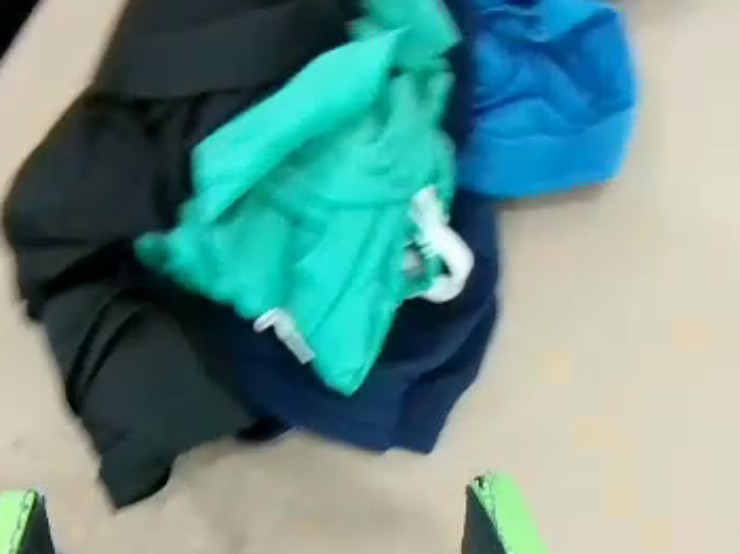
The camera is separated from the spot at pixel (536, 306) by 43.3 centimeters.
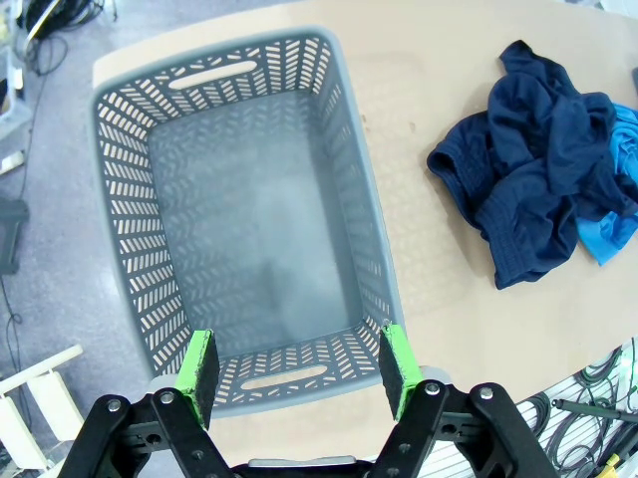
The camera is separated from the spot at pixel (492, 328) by 42.4 centimeters.
